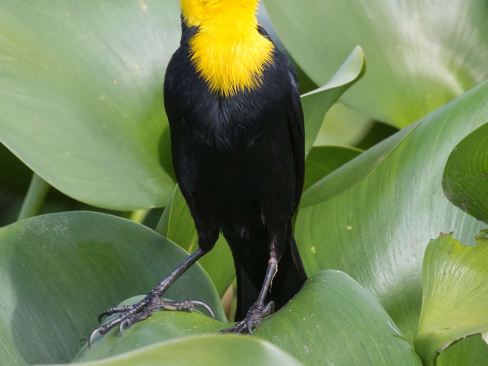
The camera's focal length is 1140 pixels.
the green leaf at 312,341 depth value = 42.8cm
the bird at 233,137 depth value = 50.6cm
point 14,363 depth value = 46.3cm
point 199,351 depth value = 36.4cm
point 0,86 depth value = 49.8cm
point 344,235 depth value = 51.0cm
